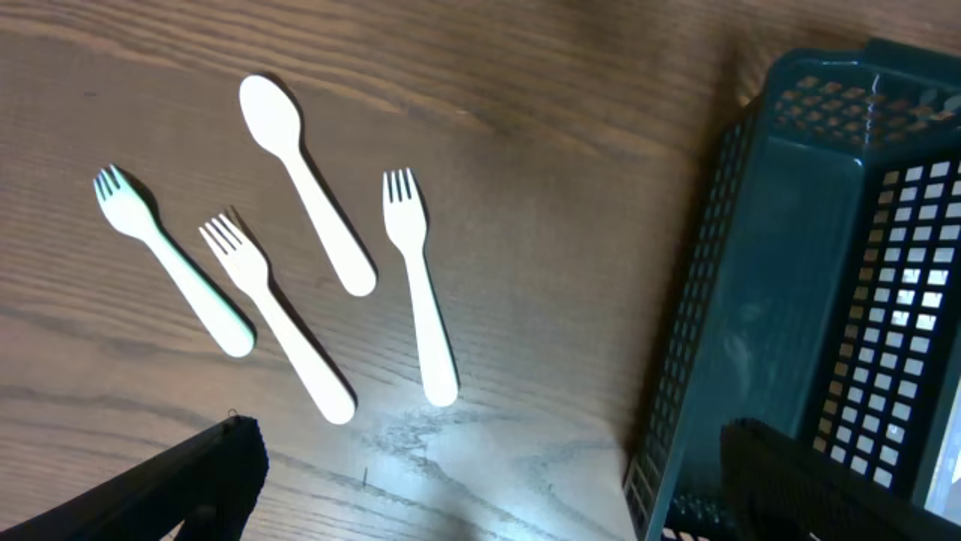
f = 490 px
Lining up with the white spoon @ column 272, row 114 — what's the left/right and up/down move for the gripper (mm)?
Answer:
left 141mm, then up 24mm
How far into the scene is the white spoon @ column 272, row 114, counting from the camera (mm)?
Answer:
322mm
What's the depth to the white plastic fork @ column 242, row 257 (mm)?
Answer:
328mm
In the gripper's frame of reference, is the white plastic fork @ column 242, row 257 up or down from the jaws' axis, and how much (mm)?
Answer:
down 64mm
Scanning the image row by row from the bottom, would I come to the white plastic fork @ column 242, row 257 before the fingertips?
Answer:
no
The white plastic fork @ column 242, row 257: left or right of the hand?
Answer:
left
